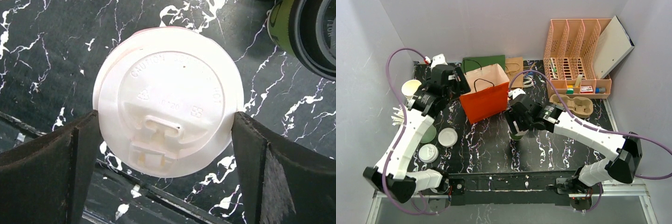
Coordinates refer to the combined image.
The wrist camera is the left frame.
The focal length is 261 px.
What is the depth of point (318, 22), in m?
0.174
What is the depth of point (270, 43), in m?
0.299
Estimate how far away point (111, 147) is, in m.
0.147
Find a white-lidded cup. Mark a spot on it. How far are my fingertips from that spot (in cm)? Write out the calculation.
Where the fingertips would meet: at (165, 116), depth: about 14.9 cm
White-lidded cup: at (168, 89), depth: about 13.8 cm
Forward = object depth - fingertip depth = 13.8 - 14.9 = -1.1 cm
Right of the fingertips: about 0.2 cm
Down from the fingertips: about -1.6 cm
Distance = sqrt(forward^2 + right^2 + down^2) = sqrt((-1.1)^2 + 0.2^2 + (-1.6)^2) = 2.0 cm
